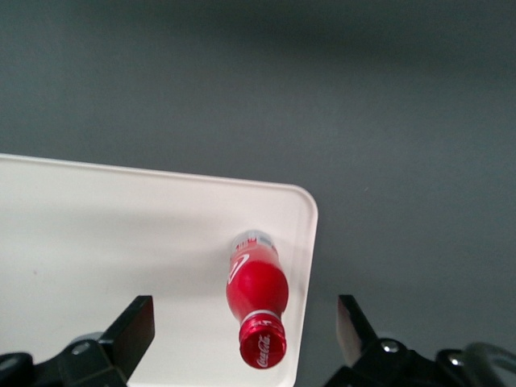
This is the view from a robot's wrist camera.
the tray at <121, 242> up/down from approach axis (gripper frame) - 2 centimetres down.
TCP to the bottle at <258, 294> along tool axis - 4 centimetres.
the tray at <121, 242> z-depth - 34 centimetres.
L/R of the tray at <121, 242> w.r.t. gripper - Left.
